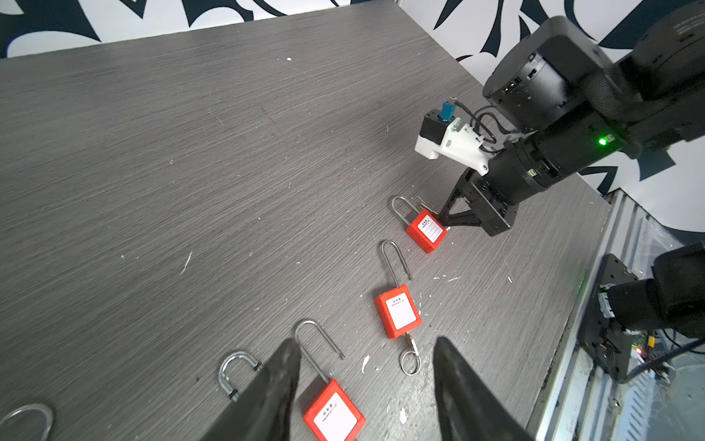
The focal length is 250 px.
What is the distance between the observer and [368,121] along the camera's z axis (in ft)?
1.419

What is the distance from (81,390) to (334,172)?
0.315 m

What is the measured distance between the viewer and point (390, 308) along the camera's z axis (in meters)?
0.286

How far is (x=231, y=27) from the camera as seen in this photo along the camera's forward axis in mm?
447

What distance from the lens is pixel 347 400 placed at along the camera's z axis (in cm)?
24.1

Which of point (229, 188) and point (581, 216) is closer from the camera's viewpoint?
point (229, 188)

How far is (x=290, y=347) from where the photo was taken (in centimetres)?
8.9

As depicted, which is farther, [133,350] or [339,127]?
[339,127]

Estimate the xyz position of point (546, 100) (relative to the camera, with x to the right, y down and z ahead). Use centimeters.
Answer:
(15.1, -8.7, 18.4)

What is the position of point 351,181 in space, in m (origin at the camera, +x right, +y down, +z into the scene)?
(0.000, -0.054, 0.371)

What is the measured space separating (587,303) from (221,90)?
25.59 inches

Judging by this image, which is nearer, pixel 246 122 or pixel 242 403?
pixel 242 403

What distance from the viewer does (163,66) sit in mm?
375

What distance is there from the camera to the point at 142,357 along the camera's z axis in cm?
23.7

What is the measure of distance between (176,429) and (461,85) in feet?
2.268

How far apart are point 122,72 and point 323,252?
36.5cm

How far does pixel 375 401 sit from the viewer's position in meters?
0.264
